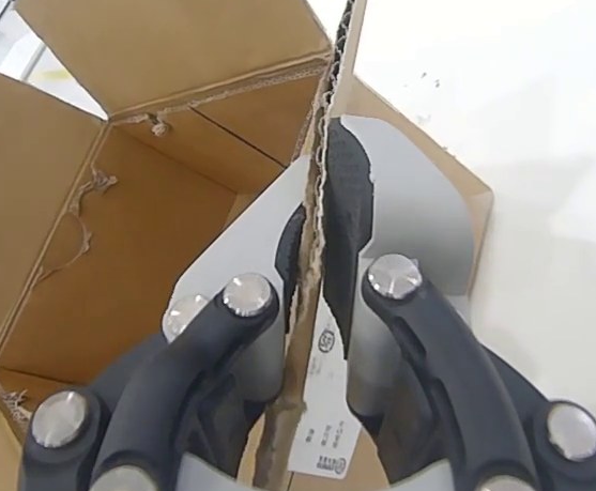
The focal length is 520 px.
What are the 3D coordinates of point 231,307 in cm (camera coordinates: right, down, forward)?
(-1.1, 1.0, 8.5)

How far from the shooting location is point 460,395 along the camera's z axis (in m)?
0.07

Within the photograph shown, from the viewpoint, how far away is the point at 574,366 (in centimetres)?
26.5

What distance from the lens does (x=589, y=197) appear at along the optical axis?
0.28 m

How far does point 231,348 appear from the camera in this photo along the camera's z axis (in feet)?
0.27

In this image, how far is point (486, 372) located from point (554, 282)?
9.41 inches

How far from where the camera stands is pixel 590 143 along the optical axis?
291mm

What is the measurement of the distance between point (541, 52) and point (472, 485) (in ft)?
1.14

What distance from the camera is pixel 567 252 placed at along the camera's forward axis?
0.931 feet

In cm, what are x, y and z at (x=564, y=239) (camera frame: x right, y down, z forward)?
(15.1, -0.2, 28.7)

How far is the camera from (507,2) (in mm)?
369

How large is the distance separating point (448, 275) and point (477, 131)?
0.963 feet

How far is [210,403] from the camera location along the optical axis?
8.0 centimetres

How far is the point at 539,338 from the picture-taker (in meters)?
0.28

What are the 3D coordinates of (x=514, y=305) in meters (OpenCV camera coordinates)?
(0.123, 0.036, 0.299)

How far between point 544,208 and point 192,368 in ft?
0.92
